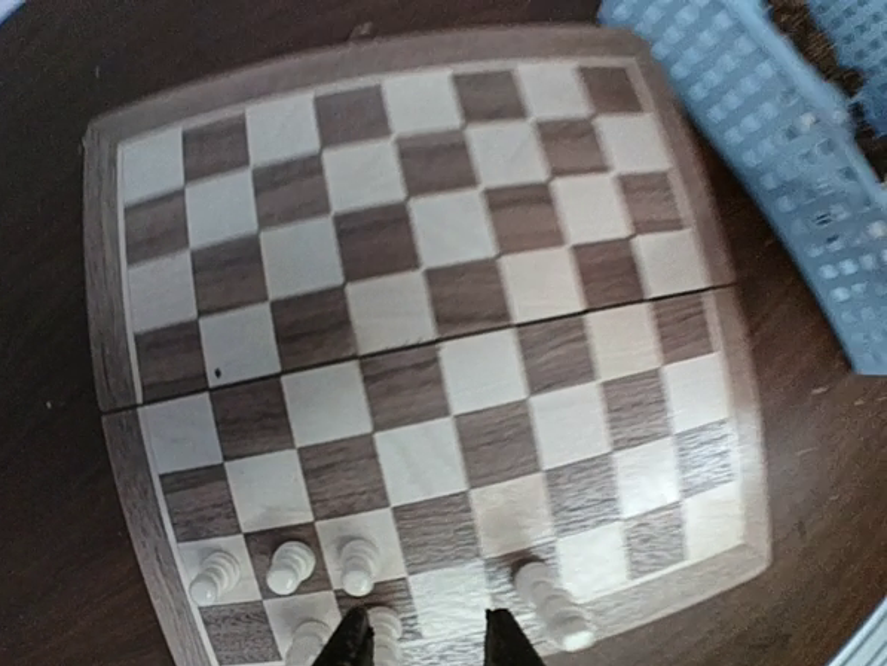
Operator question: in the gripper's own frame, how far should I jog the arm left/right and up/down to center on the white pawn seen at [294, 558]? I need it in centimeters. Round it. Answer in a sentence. The in-plane displacement from the gripper axis to the white pawn seen at [294, 558] amounts to 5cm left and 5cm down.
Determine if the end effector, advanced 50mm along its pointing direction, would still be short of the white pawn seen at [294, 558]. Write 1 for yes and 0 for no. 1
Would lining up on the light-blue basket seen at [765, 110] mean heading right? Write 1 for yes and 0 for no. 1
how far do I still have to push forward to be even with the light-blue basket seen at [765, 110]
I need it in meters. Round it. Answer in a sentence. Looking down the gripper's axis, the fingertips are behind the light-blue basket seen at [765, 110] by 0.15m.
